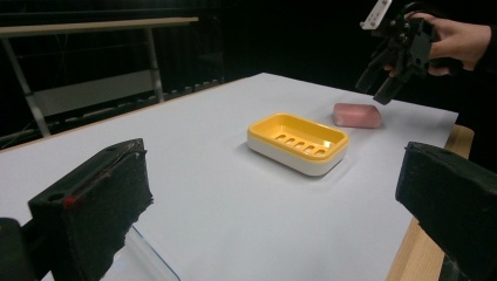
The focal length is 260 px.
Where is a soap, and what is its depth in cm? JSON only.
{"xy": [358, 115], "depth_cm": 44.6}
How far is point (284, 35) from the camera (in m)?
1.09
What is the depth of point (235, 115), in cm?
51.0
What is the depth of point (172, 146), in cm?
40.2
